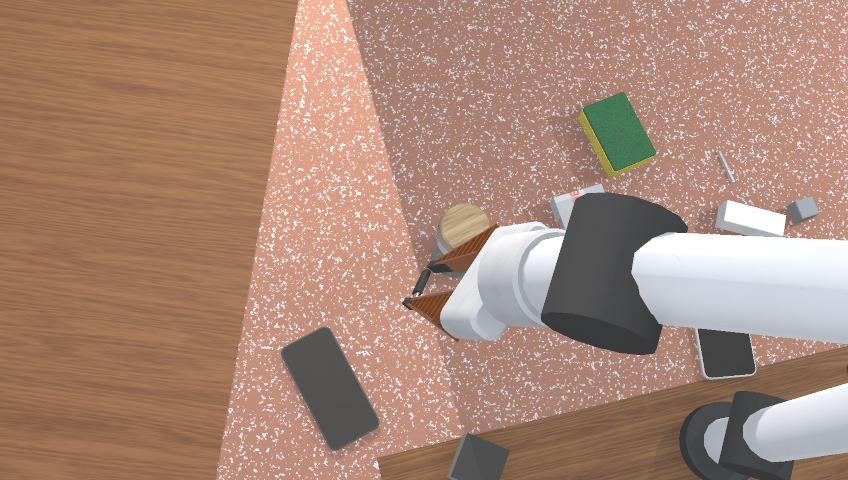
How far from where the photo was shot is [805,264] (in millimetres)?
530

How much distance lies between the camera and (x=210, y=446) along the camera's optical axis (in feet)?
5.906

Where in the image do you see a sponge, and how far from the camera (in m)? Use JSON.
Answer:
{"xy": [616, 135], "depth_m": 1.285}

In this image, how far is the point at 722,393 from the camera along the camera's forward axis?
1233mm

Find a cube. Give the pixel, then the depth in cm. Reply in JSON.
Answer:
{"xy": [803, 209], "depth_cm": 128.3}

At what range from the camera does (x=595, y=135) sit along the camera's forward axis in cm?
129.1

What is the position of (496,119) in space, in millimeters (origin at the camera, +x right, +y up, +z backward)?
(103, 171, -1319)

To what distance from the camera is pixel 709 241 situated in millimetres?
572

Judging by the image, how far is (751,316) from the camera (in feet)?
1.800

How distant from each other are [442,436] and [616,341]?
0.619 metres

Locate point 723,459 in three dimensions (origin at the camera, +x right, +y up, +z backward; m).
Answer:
(0.344, -0.252, -1.066)

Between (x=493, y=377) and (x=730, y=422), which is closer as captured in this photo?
(x=730, y=422)

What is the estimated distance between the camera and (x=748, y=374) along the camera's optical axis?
1.234m

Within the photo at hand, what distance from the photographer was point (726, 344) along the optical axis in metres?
1.243

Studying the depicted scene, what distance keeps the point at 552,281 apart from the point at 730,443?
1.835 ft

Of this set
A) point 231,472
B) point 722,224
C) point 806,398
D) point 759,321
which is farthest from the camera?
point 722,224

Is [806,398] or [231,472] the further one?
[231,472]

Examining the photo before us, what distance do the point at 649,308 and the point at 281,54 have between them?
5.171ft

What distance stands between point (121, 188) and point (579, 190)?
106.8 cm
